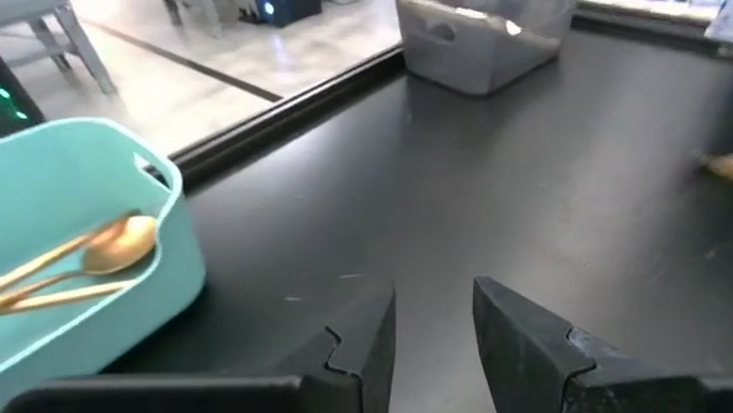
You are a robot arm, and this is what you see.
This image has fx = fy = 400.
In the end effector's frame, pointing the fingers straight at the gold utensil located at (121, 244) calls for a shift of 19.9 centimetres left and 4.9 centimetres down.
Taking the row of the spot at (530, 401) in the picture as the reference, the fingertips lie above it.
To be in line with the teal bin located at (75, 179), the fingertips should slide 23.9 centimetres left.
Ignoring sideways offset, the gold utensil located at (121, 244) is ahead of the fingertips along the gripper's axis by 15.1 centimetres.
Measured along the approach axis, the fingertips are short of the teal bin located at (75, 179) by 17.6 centimetres.
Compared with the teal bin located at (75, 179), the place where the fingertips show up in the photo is lower.
